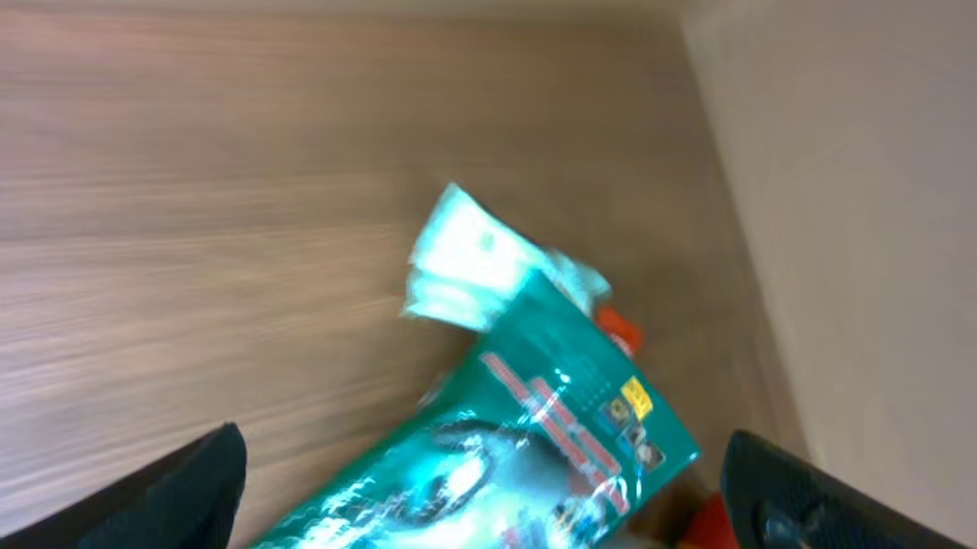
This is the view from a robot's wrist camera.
Left or right: where is the teal packet near (544, 443) relative to the jaws?
Answer: right
fingertips to the teal packet near (544, 443), forward component along the gripper's axis only?
Answer: ~4.9 inches
